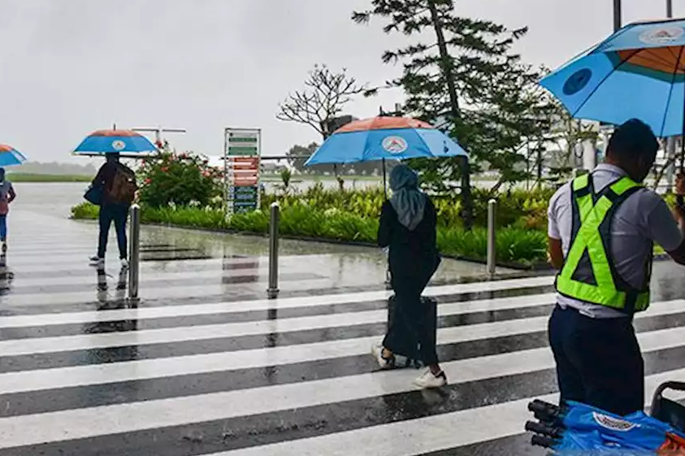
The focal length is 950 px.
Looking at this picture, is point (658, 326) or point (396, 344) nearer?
point (396, 344)

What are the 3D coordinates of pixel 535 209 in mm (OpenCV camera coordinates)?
(4335, -419, 21069)

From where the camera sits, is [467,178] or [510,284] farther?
[467,178]

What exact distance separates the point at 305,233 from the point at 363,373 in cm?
1212

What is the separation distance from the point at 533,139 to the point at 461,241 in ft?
19.1

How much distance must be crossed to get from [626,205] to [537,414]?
110cm

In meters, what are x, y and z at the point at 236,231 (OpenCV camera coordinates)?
(-2.46, 0.07, 22.05)

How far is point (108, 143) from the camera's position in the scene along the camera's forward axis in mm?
20454

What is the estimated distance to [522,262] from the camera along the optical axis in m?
14.8

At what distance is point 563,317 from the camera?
4.30m

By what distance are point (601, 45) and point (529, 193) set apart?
19.5m

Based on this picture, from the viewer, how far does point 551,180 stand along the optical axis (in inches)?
961

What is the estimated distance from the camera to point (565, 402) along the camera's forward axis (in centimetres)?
391

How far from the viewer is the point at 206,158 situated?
29425 millimetres

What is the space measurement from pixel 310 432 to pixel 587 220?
275 cm

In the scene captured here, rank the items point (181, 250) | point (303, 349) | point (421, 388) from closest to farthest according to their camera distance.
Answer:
point (421, 388)
point (303, 349)
point (181, 250)

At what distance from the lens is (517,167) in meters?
20.6

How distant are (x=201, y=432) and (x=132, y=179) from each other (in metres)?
9.04

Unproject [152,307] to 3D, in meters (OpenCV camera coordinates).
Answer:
(-2.16, 0.90, 10.90)

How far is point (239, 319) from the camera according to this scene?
1022 centimetres

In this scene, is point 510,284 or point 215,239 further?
point 215,239

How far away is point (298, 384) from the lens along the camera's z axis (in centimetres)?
744

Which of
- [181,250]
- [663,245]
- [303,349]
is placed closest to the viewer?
[663,245]
